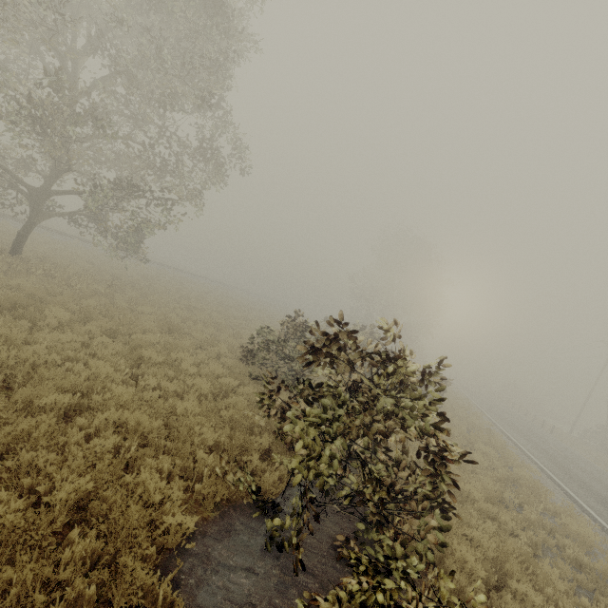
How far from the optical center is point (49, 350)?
7.54m

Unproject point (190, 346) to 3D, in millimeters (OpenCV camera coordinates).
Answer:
(-4268, 1589, 11430)

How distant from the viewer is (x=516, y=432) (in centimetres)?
2216

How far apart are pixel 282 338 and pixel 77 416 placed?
260 inches

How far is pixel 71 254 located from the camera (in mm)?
21125

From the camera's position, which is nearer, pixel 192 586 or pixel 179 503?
pixel 192 586

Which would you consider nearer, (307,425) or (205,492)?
(307,425)

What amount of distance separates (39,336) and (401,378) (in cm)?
862

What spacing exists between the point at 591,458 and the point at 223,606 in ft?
111

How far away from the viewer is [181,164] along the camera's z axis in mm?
16125

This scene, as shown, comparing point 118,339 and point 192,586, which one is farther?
point 118,339

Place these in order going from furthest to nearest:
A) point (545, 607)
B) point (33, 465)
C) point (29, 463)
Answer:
point (545, 607) → point (29, 463) → point (33, 465)

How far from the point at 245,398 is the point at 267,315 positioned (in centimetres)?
2243

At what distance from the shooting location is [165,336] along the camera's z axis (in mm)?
11906

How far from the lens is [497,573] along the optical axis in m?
6.06

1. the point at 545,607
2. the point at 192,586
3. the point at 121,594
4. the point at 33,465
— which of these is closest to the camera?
the point at 121,594

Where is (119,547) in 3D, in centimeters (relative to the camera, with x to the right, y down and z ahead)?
(-220, 290, 362)

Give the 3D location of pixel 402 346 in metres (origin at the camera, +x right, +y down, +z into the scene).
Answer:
(1.76, 0.76, 5.45)

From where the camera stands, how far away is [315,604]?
7.88ft

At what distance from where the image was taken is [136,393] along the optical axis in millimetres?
7164

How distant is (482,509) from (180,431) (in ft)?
25.5
